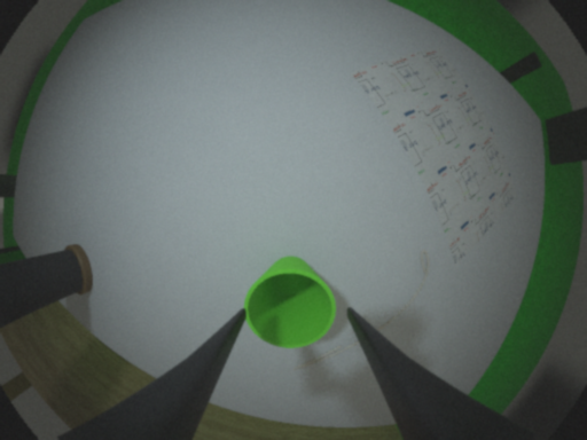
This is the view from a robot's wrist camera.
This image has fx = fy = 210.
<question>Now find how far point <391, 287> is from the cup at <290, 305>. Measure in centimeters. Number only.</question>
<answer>12.6</answer>
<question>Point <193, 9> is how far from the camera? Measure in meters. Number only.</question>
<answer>0.204</answer>
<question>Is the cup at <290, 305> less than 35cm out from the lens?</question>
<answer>Yes</answer>
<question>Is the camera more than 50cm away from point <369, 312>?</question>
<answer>No</answer>
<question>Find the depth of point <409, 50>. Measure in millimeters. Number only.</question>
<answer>211</answer>
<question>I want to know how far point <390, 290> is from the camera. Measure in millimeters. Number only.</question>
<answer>229</answer>
